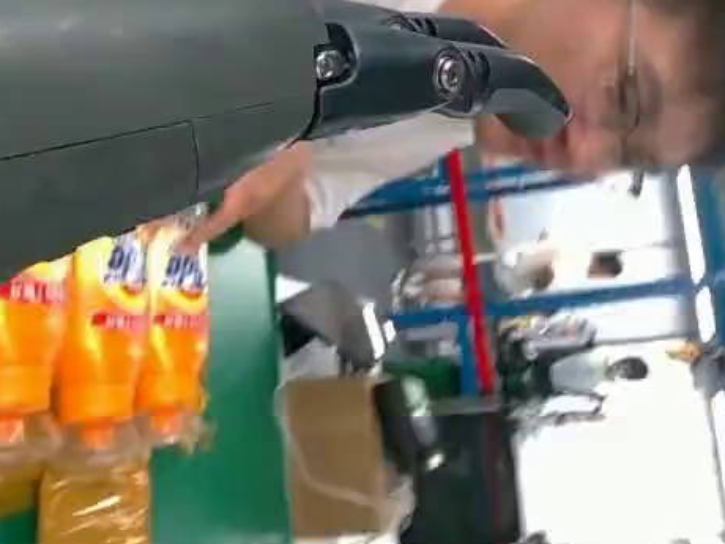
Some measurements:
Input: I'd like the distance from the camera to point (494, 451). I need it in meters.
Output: about 1.642 m
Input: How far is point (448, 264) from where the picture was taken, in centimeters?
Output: about 385.5 cm
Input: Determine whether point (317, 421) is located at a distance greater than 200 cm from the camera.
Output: no
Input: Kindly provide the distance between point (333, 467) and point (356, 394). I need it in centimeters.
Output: about 9.3 cm
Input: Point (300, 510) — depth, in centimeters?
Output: about 82.8 cm
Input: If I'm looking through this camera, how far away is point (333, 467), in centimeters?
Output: about 83.8 cm
